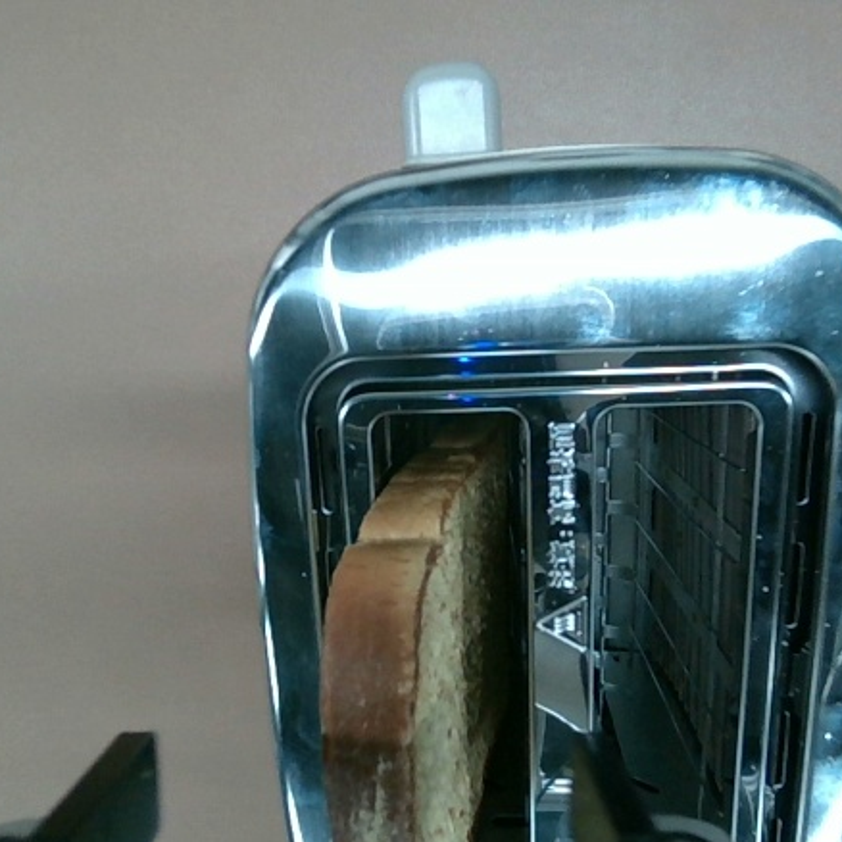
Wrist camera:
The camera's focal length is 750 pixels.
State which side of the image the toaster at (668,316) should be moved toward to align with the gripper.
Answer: left
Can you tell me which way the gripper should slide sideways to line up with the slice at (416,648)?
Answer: right
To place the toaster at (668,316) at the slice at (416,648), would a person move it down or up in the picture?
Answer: down
